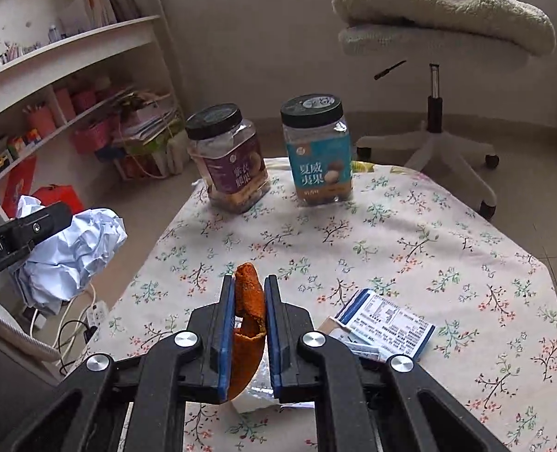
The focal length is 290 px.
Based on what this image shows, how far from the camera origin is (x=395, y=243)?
365 millimetres

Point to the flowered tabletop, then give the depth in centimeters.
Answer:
[414, 237], 36.4 centimeters

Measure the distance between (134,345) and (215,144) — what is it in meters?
0.308

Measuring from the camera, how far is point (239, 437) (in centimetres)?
21.7

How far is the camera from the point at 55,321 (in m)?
0.666

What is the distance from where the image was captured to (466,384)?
20.6cm

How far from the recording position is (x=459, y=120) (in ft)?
3.441

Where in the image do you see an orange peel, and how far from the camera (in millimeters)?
(250,315), 106 millimeters

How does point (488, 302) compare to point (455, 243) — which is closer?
point (488, 302)

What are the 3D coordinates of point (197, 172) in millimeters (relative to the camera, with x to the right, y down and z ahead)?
(-359, -241, 1227)

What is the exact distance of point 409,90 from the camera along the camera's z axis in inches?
41.70

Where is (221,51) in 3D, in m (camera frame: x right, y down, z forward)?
(-0.245, -0.799, 1.117)

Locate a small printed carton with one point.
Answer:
(386, 325)

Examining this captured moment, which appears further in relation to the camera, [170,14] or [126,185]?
[126,185]

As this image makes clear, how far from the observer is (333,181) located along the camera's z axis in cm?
42.7

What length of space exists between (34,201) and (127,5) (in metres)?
1.345

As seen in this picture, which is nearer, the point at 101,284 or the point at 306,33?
the point at 101,284

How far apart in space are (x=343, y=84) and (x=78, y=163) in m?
1.302

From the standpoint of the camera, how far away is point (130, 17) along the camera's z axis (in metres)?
0.928

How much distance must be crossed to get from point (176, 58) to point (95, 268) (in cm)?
127.0
